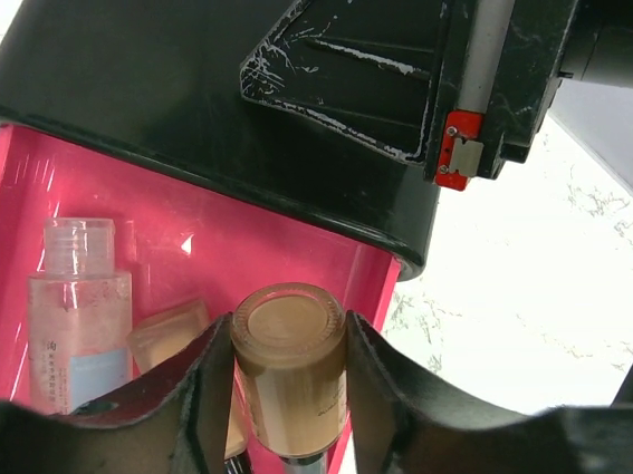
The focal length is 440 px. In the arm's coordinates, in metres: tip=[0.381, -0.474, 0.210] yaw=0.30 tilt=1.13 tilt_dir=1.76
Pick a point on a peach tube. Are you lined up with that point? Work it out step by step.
Peach tube: pixel (291, 385)
Spot straight below the gripper: (290, 324)
Gap right in the image ≈ -0.002 m
Gap up in the image ≈ -0.020 m
Image right, in the arm's axes = (cos(yaw), sin(yaw)) = (cos(0.30), sin(0.30)) = (0.955, 0.296)
Image up, in the arm's axes = (-sin(yaw), cos(yaw)) = (-0.296, 0.955)
Move = gap right × image right + gap up × image up = -0.002 × (0.955, 0.296) + (-0.020) × (-0.296, 0.955) = (0.004, -0.020) m
New position = tip + move = (0.381, -0.474) + (0.004, -0.020) = (0.385, -0.494) m
Distance to move = √(0.004² + (-0.020)²) = 0.02040 m
Lined up (within 0.02 m)? 0.02040 ≥ 0.02, so no
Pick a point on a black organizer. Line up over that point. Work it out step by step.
Black organizer: pixel (211, 100)
Spot straight below the gripper: (290, 324)
Gap right in the image ≈ -0.029 m
Gap up in the image ≈ 0.085 m
Image right, in the arm's axes = (cos(yaw), sin(yaw)) = (cos(0.30), sin(0.30)) = (0.955, 0.296)
Image up, in the arm's axes = (-sin(yaw), cos(yaw)) = (-0.296, 0.955)
Move = gap right × image right + gap up × image up = -0.029 × (0.955, 0.296) + 0.085 × (-0.296, 0.955) = (-0.053, 0.073) m
New position = tip + move = (0.381, -0.474) + (-0.053, 0.073) = (0.328, -0.401) m
Distance to move = √((-0.053)² + 0.073²) = 0.090 m
Already lined up (within 0.02 m)? 0.090 ≥ 0.02, so no
